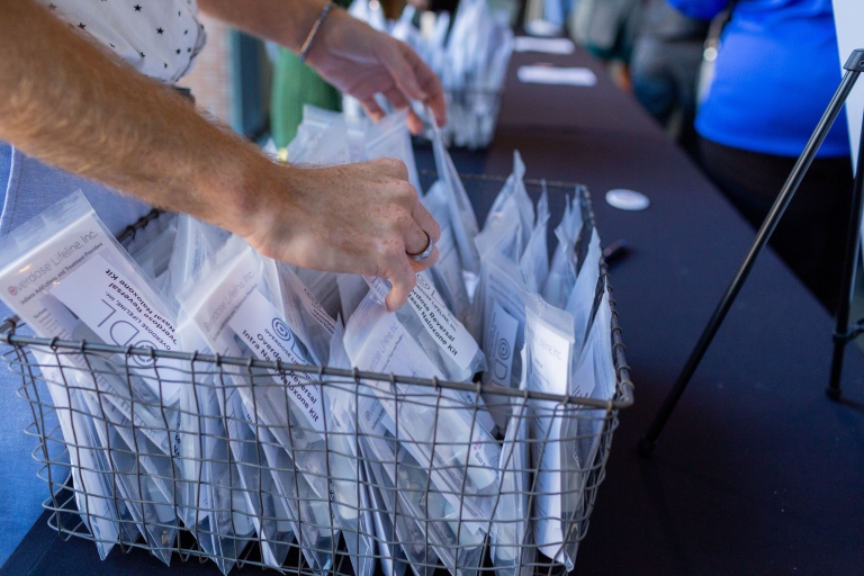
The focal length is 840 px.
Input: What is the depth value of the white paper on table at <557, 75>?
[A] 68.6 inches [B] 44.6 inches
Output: [A]
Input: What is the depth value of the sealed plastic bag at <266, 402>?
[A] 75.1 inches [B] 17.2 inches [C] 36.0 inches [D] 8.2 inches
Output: [B]
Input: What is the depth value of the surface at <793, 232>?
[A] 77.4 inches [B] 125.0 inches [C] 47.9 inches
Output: [C]
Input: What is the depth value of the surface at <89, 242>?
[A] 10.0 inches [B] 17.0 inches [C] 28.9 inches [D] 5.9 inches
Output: [B]
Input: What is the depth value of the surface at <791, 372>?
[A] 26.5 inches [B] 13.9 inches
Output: [A]
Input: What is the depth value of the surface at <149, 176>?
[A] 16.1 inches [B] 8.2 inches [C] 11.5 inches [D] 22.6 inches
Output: [A]
